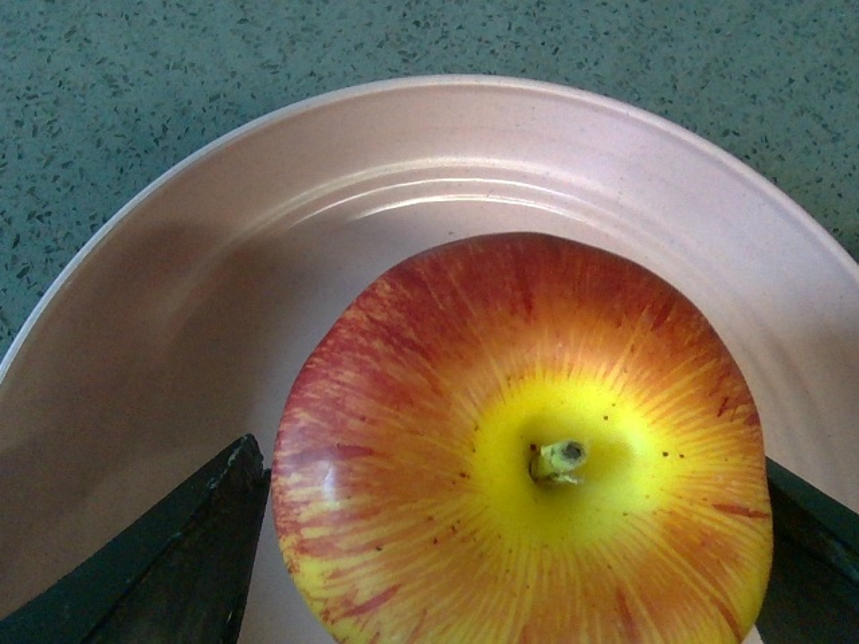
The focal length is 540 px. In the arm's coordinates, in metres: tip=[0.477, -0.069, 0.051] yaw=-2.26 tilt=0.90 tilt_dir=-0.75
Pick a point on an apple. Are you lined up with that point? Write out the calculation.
Apple: at (524, 458)
Spot straight below the gripper: (475, 442)
Error right in the image ≈ -0.001 m
Error up in the image ≈ -0.007 m
Image right, in the arm's axes = (cos(yaw), sin(yaw)) = (cos(-2.26), sin(-2.26)) = (-0.636, -0.772)
Image up, in the arm's axes = (-sin(yaw), cos(yaw)) = (0.772, -0.636)
Move = error right × image right + error up × image up = -0.001 × (-0.636, -0.772) + (-0.007) × (0.772, -0.636) = (-0.005, 0.005) m
Target = tip + move = (0.477, -0.069) + (-0.005, 0.005) = (0.472, -0.064) m
Length of the move = √((-0.005)² + 0.005²) = 0.007 m
Lined up (within 0.02 m)? 0.007 < 0.02, so yes
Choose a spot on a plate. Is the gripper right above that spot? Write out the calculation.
Plate: at (201, 309)
Spot straight below the gripper: (475, 442)
Error right in the image ≈ -0.060 m
Error up in the image ≈ 0.032 m
Image right, in the arm's axes = (cos(yaw), sin(yaw)) = (cos(-2.26), sin(-2.26)) = (-0.636, -0.772)
Image up, in the arm's axes = (-sin(yaw), cos(yaw)) = (0.772, -0.636)
Move = error right × image right + error up × image up = -0.060 × (-0.636, -0.772) + 0.032 × (0.772, -0.636) = (0.063, 0.026) m
Target = tip + move = (0.477, -0.069) + (0.063, 0.026) = (0.540, -0.043) m
Length of the move = √(0.063² + 0.026²) = 0.068 m
Lined up (within 0.02 m)? 0.068 ≥ 0.02, so no
